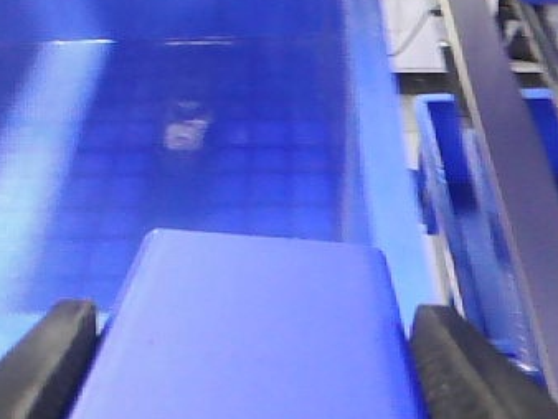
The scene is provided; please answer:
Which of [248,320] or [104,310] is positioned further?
[104,310]

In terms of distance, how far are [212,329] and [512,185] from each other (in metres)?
0.450

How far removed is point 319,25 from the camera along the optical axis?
69.5 cm

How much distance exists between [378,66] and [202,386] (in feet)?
0.957

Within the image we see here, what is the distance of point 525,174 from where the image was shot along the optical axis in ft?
1.748

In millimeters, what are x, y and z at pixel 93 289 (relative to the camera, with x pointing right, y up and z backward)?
(-112, -48, -494)

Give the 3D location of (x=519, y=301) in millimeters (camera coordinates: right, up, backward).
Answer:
(135, -51, -469)

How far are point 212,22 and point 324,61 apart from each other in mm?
107

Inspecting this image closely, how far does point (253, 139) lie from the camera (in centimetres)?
60.0

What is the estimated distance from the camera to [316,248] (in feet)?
0.414

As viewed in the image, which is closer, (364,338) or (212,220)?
(364,338)

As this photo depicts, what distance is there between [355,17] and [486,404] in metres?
0.332

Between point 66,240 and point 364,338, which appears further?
point 66,240

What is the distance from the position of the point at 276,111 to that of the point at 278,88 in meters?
0.031

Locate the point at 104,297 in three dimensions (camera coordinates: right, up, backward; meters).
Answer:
(-0.103, -0.052, -0.487)

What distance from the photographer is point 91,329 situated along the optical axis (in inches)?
4.42

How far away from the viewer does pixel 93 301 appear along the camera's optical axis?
0.487 metres

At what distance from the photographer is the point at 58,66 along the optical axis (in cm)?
68.8

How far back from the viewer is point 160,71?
0.675 m

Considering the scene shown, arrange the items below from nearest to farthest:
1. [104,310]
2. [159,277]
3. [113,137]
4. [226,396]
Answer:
[226,396], [159,277], [104,310], [113,137]

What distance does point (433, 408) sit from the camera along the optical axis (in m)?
0.110

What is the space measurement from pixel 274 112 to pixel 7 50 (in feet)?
0.855

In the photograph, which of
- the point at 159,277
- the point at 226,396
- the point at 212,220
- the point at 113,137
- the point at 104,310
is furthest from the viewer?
the point at 113,137
